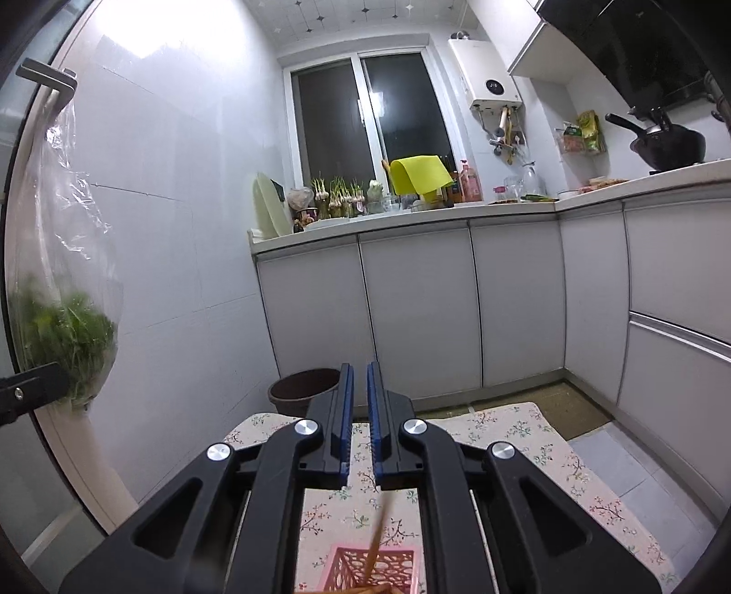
> Which would the camera see as farther away: point [252, 425] or point [361, 324]?
Point [361, 324] is the farther one.
> I need to know if point [300, 72] is closer than 100 cm to the camera. (yes/no)
No
> What distance is point [304, 542] from the camera at in cm?
The camera is 25.8 cm from point [304, 542].
> Need depth of point [208, 137] from the camera. Answer in cm.
Roughly 70.3 cm.
> Less than 50 cm between the lens and point [423, 293]? (yes/no)
No
